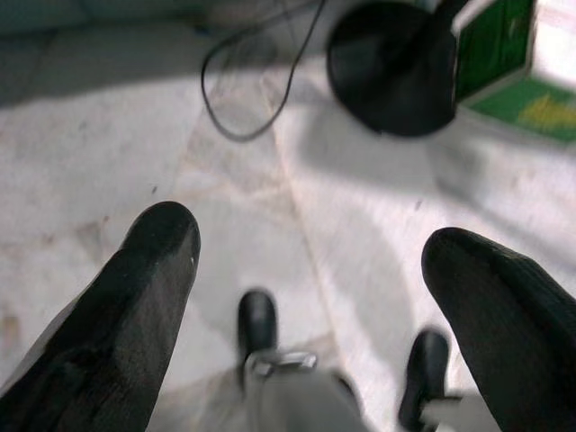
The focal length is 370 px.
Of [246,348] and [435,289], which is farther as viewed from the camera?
[246,348]

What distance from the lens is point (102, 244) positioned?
0.607 metres

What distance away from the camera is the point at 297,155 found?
670 millimetres

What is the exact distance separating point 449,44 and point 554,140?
296 millimetres

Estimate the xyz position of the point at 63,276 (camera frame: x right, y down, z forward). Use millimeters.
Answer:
(-377, 101, 593)

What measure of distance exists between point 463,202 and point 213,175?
0.485m

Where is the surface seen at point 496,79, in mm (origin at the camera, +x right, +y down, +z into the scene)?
(341, -227, 606)

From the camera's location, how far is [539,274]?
70mm

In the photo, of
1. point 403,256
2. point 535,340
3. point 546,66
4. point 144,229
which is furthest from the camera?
point 403,256

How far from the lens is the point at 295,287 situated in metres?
0.640

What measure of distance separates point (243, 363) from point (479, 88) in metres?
0.631

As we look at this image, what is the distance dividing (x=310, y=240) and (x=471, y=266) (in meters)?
0.574

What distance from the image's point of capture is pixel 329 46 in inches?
27.38

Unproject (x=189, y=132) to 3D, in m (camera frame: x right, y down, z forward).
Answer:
(-0.183, -0.146, 0.646)

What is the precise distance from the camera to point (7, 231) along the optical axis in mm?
589

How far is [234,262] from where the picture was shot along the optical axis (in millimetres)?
629

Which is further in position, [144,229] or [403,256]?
[403,256]

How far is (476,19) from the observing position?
679 millimetres

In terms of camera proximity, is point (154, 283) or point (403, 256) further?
point (403, 256)

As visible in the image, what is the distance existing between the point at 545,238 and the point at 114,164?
0.843 metres

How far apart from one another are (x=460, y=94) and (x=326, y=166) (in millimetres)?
296

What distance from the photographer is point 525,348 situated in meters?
0.063

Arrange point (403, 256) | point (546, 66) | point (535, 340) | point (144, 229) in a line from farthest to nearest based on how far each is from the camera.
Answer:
point (403, 256)
point (546, 66)
point (144, 229)
point (535, 340)
